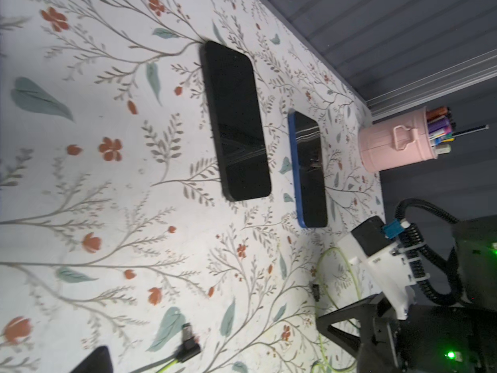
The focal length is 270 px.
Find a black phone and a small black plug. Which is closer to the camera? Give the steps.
Black phone: pixel (228, 70), depth ≈ 27.4 cm
Small black plug: pixel (189, 349), depth ≈ 20.1 cm
Compare the depths: 20.1 < 27.4
Closer: small black plug
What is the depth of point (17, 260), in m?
0.14
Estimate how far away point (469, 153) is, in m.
0.56
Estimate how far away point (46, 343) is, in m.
0.14
